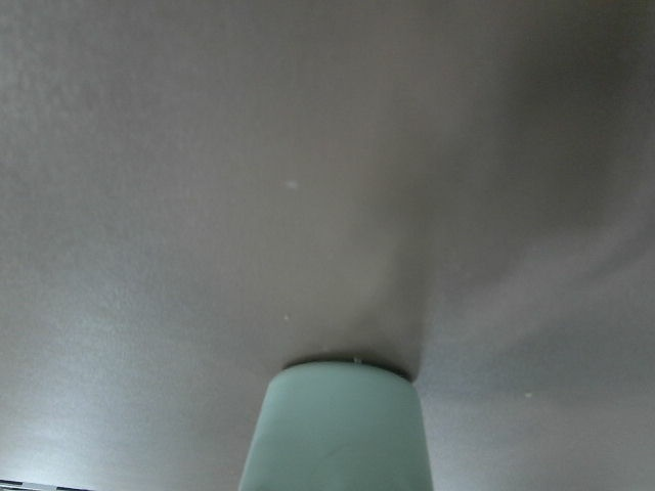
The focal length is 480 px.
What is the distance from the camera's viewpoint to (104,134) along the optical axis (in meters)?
0.08

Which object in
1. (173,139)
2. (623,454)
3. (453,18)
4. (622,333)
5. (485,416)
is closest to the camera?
(453,18)

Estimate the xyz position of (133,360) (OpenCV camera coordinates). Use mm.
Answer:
(-75, 43, 183)

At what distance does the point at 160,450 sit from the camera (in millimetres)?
347

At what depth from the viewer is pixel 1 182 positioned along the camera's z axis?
0.10 metres

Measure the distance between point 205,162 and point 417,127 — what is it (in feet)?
0.12

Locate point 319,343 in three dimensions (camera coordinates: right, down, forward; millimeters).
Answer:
(-3, 31, 154)

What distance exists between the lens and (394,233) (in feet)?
0.33

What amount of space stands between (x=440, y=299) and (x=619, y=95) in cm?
6.6

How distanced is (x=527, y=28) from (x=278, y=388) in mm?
137

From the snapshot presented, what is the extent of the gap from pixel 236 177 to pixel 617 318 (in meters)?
0.10

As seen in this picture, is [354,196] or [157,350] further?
[157,350]

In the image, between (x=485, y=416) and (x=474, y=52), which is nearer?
(x=474, y=52)

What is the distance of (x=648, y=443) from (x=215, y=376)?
20.4cm

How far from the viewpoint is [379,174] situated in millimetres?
85

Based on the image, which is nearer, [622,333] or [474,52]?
[474,52]

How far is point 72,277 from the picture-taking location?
0.424 feet

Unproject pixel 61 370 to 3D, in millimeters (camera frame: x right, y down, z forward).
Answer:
(-113, 52, 202)

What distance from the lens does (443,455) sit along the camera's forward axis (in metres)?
0.28

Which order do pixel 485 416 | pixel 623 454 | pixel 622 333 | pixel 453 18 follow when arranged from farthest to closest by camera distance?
pixel 623 454 → pixel 485 416 → pixel 622 333 → pixel 453 18

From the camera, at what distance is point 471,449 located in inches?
10.29

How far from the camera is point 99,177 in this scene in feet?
0.30

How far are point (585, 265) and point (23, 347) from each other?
19.2 cm
